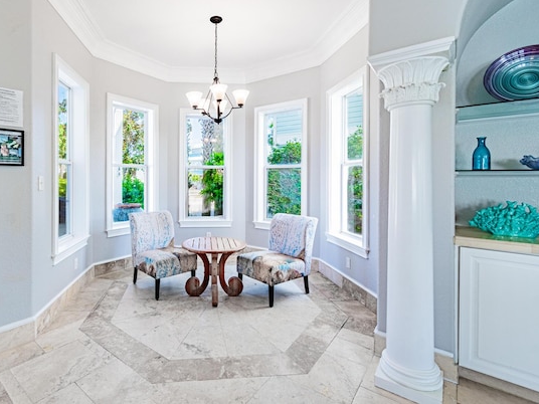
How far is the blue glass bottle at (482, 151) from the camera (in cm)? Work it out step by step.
Opposite edges: (481, 136), (481, 170)
Actual size ≈ 23.8 cm
Apparent size = 170 - 136 = 34 px
Focal length ≈ 310 px
Distance = focal length × actual size / apparent size = 310 × 23.8 / 34 = 217.0 cm
